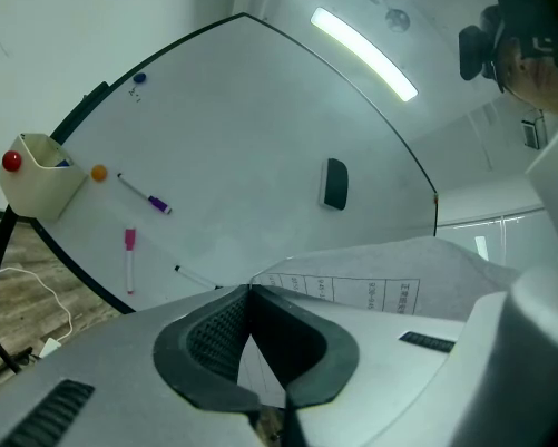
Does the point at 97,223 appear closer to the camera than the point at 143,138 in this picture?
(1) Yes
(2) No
1
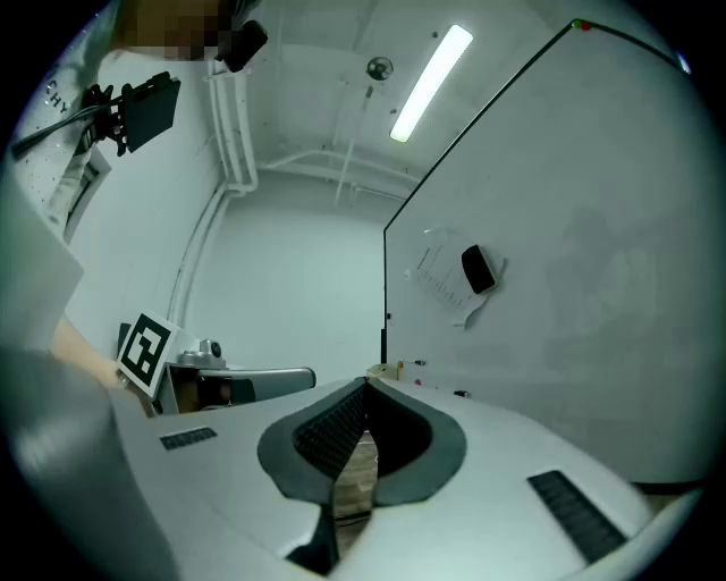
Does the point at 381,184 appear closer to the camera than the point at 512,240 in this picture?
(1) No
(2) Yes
1
